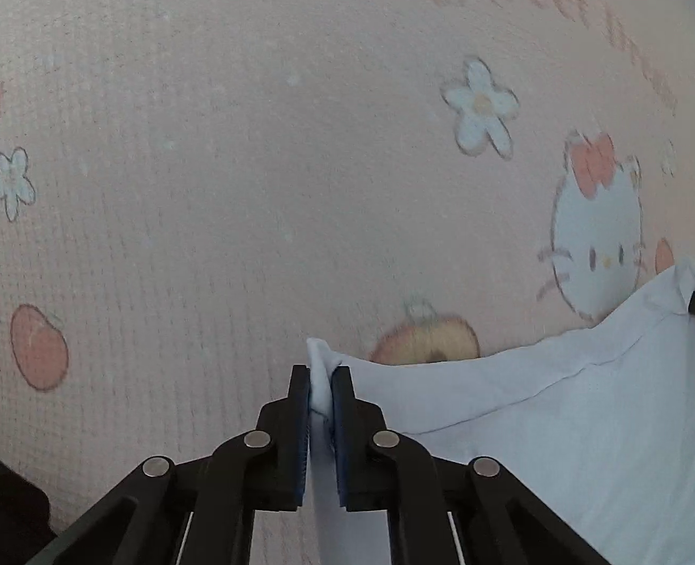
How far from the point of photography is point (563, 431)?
0.152m

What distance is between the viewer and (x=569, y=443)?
14.8cm

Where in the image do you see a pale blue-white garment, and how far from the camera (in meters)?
(564, 436), 0.150 meters

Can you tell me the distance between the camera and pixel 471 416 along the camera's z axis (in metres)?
0.146

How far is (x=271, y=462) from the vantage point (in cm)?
6.7

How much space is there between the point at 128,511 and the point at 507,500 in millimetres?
81

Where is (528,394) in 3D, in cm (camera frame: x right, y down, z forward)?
(10.5, 6.3, 16.0)

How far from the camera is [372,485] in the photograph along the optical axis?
6.2cm

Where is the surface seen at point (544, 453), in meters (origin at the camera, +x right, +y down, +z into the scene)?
(0.116, 0.097, 0.145)

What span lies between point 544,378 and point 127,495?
20.5cm

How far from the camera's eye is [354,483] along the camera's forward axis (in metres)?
0.063

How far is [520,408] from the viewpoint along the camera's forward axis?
15.4 cm

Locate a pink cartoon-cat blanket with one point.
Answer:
[271, 164]

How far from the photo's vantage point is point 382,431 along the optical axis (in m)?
0.076
